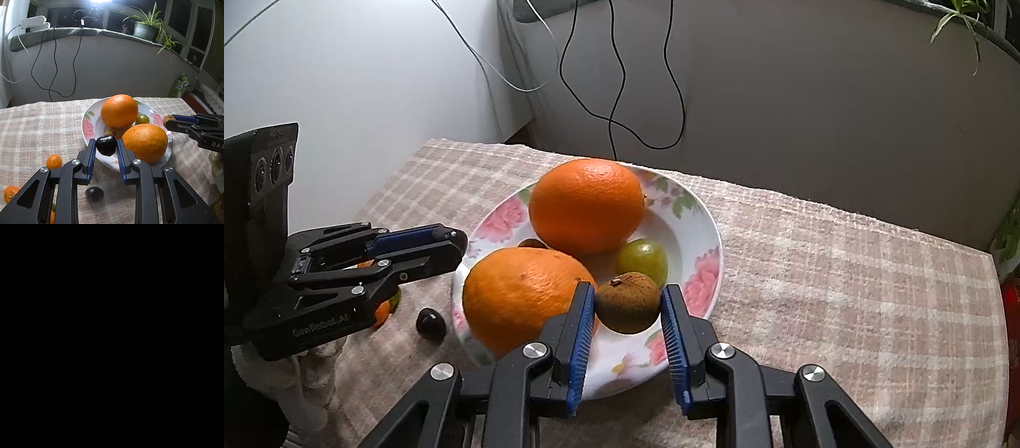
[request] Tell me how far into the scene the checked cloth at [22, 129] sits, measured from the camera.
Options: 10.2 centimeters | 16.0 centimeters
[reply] 16.0 centimeters
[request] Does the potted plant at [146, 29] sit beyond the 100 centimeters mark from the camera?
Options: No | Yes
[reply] No
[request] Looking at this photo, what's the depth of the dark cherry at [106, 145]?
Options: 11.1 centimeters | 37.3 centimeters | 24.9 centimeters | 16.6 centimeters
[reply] 11.1 centimeters
